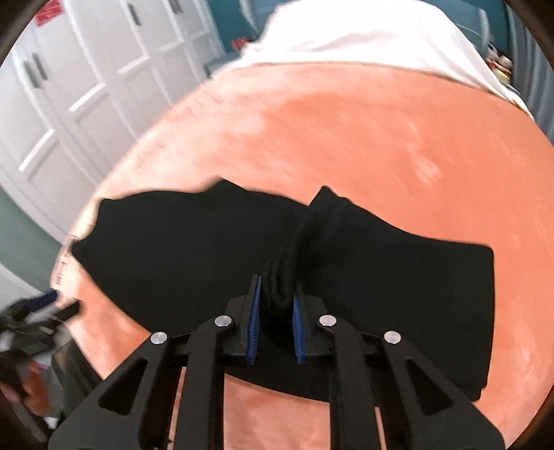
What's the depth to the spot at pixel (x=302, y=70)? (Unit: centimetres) 64.4
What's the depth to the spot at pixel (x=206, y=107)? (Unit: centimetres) 58.9
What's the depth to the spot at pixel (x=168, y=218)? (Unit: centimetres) 29.9
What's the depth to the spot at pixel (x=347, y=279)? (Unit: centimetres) 18.7
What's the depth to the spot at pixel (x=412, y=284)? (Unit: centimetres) 17.1
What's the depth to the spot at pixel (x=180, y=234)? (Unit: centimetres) 27.2
